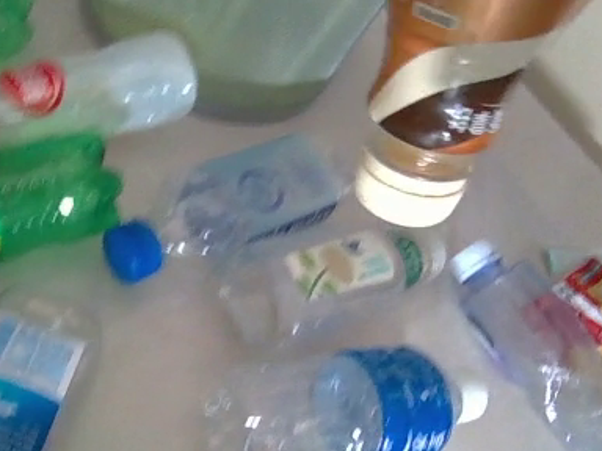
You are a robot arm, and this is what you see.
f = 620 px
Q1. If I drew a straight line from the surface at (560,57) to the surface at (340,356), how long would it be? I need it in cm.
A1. 56.7

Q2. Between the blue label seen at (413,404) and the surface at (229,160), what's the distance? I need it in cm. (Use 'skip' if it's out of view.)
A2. 16.6

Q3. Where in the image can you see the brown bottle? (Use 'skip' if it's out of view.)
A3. (475,16)

